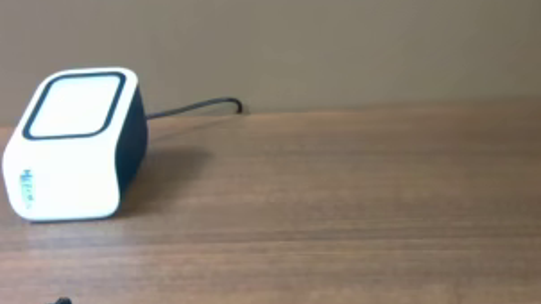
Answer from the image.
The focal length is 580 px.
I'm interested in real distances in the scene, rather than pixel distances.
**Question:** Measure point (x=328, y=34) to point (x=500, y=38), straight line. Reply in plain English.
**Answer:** Somewhere around 0.181 m.

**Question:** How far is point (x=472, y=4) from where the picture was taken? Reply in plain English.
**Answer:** Depth: 0.565 m.

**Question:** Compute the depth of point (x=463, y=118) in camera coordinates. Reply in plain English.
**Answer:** Estimated at 0.579 m.

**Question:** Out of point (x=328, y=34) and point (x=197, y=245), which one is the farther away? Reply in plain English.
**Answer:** Point (x=328, y=34) is more distant.

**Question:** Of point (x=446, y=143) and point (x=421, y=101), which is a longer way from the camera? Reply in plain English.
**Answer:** Point (x=421, y=101) is the more distant one.

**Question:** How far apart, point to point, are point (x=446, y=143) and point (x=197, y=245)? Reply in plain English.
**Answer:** About 0.249 m.

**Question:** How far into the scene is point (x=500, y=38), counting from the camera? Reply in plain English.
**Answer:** About 0.578 m from the camera.

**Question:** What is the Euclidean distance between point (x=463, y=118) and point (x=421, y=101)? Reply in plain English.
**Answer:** Close to 0.059 m.

